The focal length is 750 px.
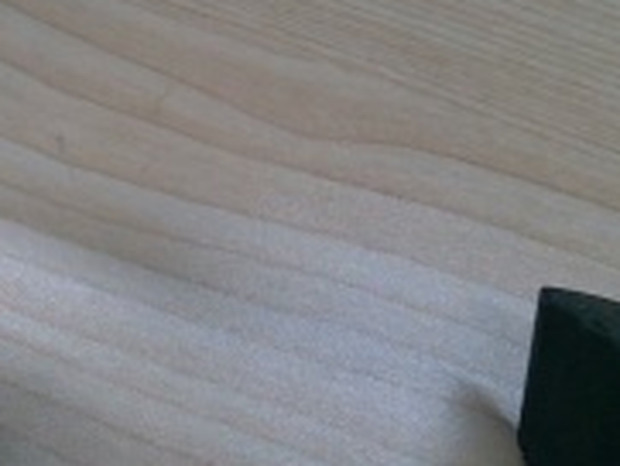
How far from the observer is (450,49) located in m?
0.15

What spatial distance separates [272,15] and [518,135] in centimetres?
5.1

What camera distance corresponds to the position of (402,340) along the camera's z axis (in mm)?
116

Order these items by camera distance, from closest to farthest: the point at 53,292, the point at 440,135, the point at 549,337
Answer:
the point at 549,337 → the point at 53,292 → the point at 440,135

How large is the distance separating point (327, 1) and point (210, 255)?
0.06 metres

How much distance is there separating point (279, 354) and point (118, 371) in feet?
0.08

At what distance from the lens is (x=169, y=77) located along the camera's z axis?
0.14 meters

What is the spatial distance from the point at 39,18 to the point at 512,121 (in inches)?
3.52

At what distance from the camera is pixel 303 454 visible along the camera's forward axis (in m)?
0.10

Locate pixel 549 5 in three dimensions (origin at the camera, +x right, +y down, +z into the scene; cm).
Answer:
(4.5, -4.4, 15.7)

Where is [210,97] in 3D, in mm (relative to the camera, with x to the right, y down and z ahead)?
(-18, -24, 134)

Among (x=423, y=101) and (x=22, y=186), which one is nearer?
(x=22, y=186)

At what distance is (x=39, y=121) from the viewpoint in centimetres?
12.6

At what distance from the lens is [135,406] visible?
104 mm

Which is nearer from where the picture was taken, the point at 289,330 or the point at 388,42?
the point at 289,330

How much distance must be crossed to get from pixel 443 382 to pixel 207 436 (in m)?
0.04

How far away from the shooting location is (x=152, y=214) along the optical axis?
0.394ft

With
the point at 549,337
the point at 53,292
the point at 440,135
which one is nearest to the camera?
the point at 549,337

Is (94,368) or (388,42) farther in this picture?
(388,42)

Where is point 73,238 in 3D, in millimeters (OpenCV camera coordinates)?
(-38, 1, 116)

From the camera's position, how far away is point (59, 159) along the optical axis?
0.403ft

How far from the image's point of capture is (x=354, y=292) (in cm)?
11.9
